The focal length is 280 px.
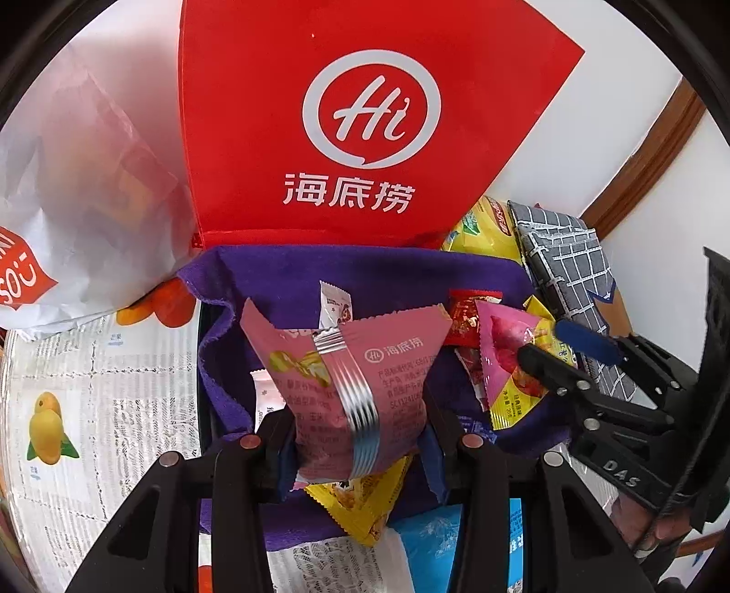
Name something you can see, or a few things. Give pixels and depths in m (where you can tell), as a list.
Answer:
- pink snack packet [351,383]: 0.079 m
- red paper bag [319,113]: 0.127 m
- purple cloth [282,273]: 0.221 m
- white paper bag [81,182]

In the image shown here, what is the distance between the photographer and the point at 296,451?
0.277ft

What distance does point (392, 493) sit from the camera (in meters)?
0.130

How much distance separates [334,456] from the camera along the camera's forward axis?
3.30 inches

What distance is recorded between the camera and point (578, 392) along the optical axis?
0.336 feet

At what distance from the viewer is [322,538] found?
0.404 ft

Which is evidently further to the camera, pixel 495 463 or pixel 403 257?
pixel 403 257

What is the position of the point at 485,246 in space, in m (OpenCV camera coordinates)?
(0.143, -0.080, 0.289)

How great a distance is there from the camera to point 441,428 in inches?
3.19

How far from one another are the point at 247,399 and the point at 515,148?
26.4cm

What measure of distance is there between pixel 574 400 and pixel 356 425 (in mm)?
111

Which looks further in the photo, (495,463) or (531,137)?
(531,137)

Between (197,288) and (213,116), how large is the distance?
4.50 inches

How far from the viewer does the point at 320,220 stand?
20.5 cm

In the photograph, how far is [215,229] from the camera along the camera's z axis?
18.6cm

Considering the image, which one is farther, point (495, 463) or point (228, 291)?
point (228, 291)

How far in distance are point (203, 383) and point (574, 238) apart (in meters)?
0.516

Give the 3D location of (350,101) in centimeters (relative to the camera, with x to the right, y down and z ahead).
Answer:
(-0.6, -12.1, 12.3)
